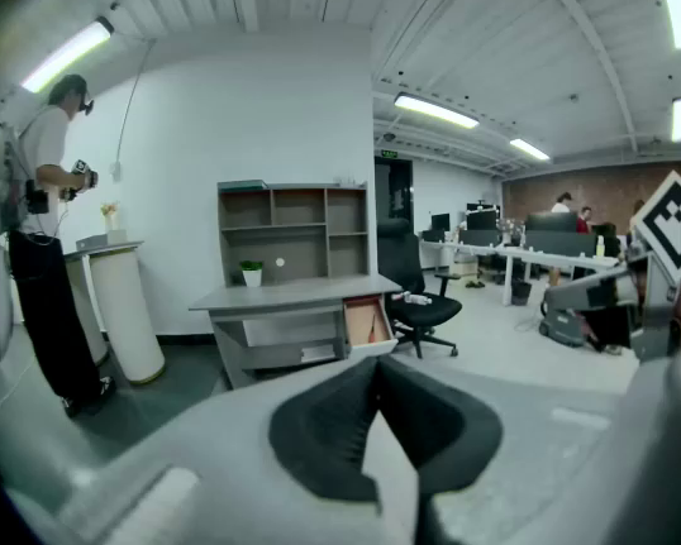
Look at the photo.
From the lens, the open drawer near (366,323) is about 968 mm away.
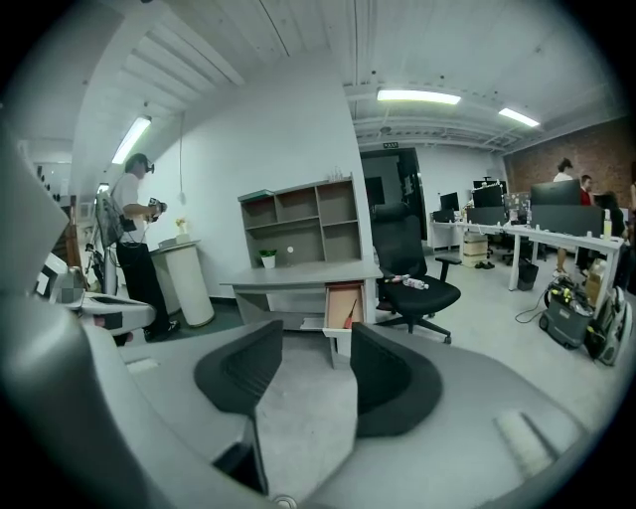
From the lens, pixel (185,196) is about 1485 mm away.
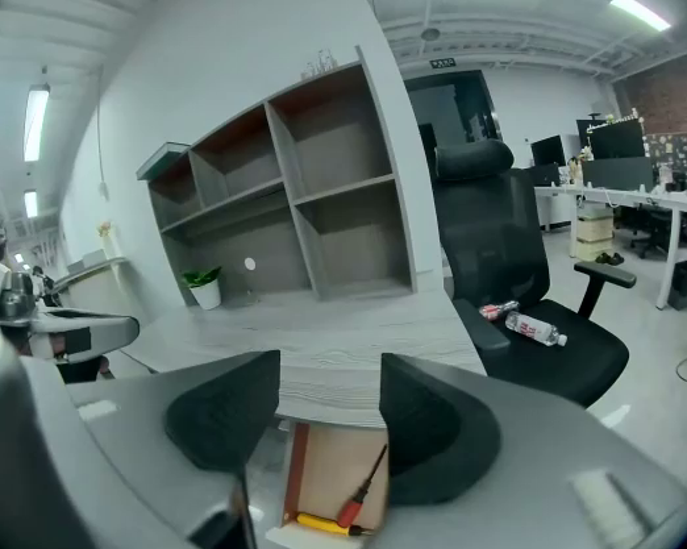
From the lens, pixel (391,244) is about 592 mm away.
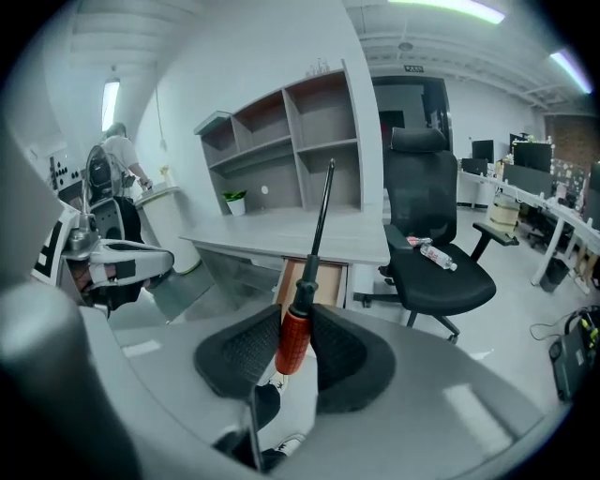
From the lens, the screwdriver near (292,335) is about 98 mm away.
